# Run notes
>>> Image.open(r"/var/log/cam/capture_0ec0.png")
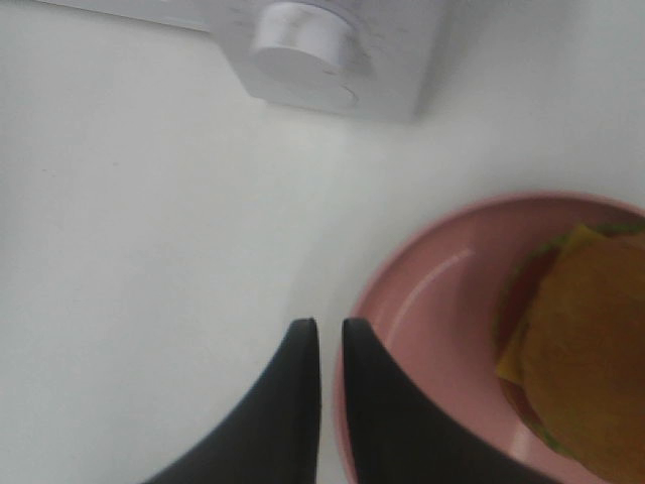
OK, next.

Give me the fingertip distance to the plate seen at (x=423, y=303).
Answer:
16.7 cm.
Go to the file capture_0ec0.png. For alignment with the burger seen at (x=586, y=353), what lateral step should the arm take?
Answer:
Right: 10.0 cm.
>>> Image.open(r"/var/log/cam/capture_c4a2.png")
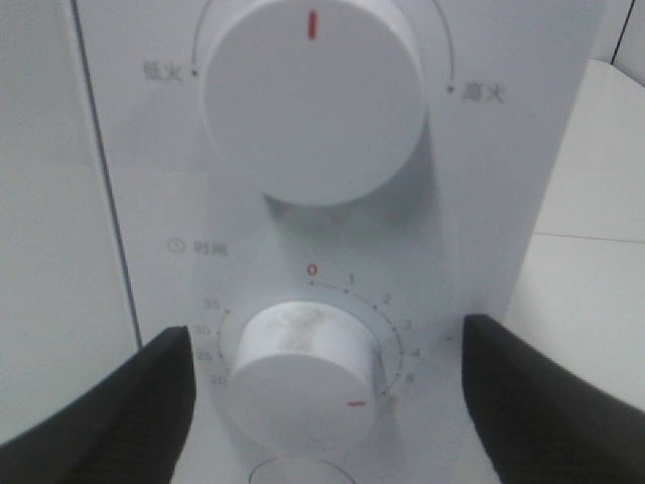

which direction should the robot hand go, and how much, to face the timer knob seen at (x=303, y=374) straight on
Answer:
Left: 0.5 cm and down: 0.0 cm.
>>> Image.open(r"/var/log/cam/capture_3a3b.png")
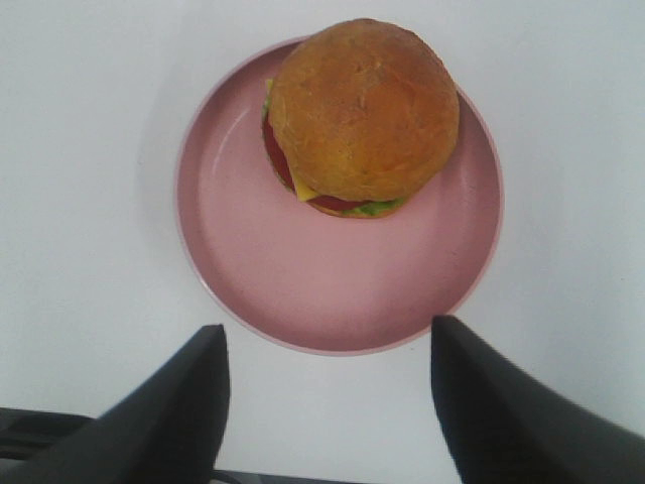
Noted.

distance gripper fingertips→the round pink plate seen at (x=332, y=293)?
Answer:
21.4 cm.
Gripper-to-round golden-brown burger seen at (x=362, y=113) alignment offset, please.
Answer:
Right: 2.3 cm and up: 3.4 cm.
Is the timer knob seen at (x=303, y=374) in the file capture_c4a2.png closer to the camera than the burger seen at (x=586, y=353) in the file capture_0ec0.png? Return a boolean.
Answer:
True
